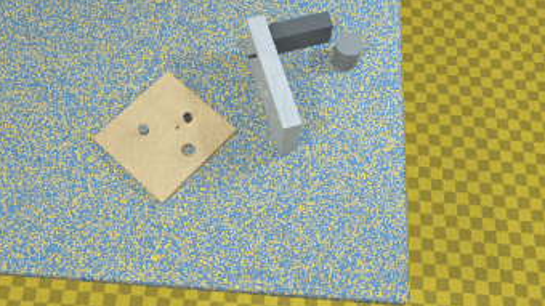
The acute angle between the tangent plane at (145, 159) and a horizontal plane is 0 degrees.
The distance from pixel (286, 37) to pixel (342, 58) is 75 mm.
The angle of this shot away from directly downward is 21 degrees.
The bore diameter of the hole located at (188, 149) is 17 mm.
